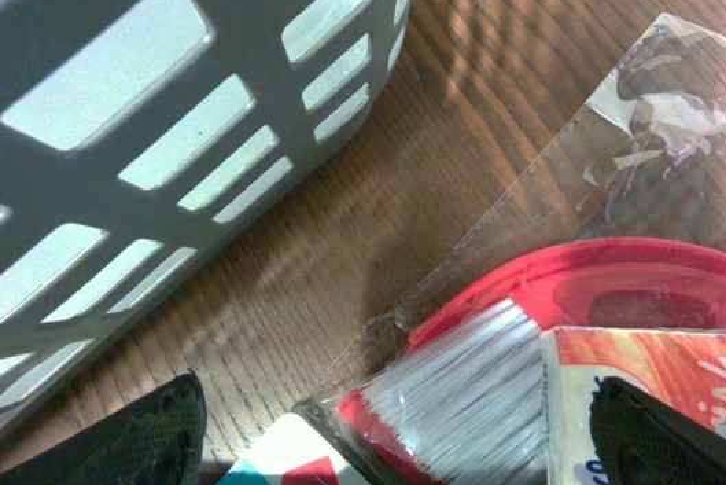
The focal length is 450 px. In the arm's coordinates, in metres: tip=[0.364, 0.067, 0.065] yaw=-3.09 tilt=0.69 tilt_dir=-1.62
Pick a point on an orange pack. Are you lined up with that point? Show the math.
Orange pack: at (682, 393)
Where the gripper would land if it went straight down: (381, 378)
Gap right in the picture ≈ 0.080 m
Gap up in the picture ≈ -0.001 m
Picture right, in the arm's axes = (cos(yaw), sin(yaw)) = (cos(-3.09), sin(-3.09)) = (-0.999, -0.052)
Picture up, in the arm's axes = (-sin(yaw), cos(yaw)) = (0.052, -0.999)
Move = gap right × picture right + gap up × picture up = 0.080 × (-0.999, -0.052) + (-0.001) × (0.052, -0.999) = (-0.080, -0.003) m
Goal = tip + move = (0.364, 0.067) + (-0.080, -0.003) = (0.284, 0.064) m
Length of the move = √((-0.080)² + (-0.003)²) = 0.080 m
Lined up (within 0.02 m)? 0.080 ≥ 0.02, so no
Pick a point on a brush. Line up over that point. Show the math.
Brush: at (464, 386)
Where the gripper would land if it went straight down: (381, 378)
Gap right in the picture ≈ 0.029 m
Gap up in the picture ≈ -0.002 m
Picture right, in the arm's axes = (cos(yaw), sin(yaw)) = (cos(-3.09), sin(-3.09)) = (-0.999, -0.052)
Picture up, in the arm's axes = (-sin(yaw), cos(yaw)) = (0.052, -0.999)
Move = gap right × picture right + gap up × picture up = 0.029 × (-0.999, -0.052) + (-0.002) × (0.052, -0.999) = (-0.029, 0.000) m
Goal = tip + move = (0.364, 0.067) + (-0.029, 0.000) = (0.335, 0.067) m
Length of the move = √((-0.029)² + 0.000²) = 0.029 m
Lined up before the move (within 0.02 m)? 0.029 ≥ 0.02, so no
